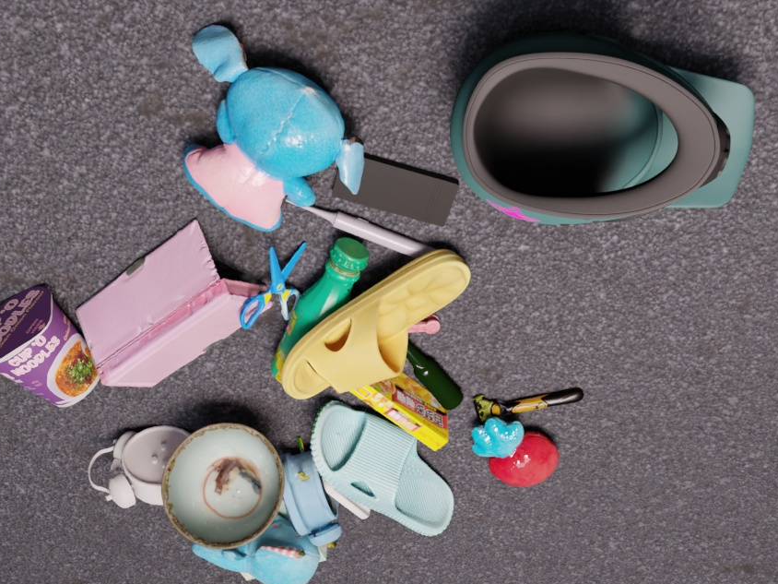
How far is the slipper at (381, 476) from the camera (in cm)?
115.7
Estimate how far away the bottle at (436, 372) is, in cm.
109.2
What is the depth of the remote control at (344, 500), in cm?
119.7
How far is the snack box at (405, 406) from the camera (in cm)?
109.4
